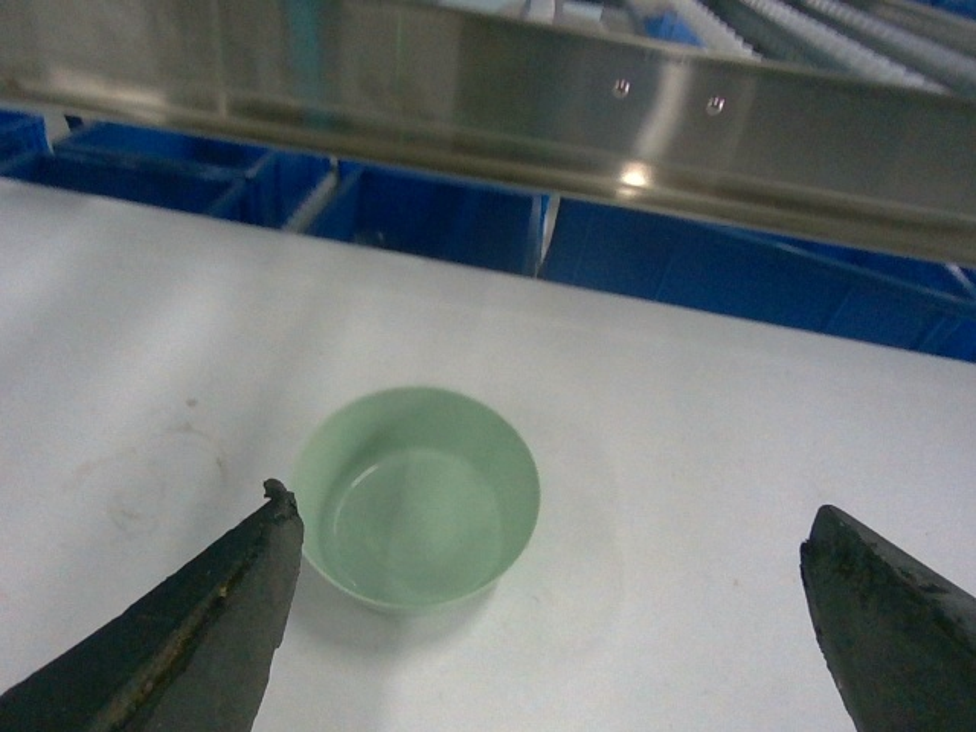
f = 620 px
From the hand's current position, the green bowl is to the left.
The approach-axis offset between the TCP and the green bowl is 186 millimetres.
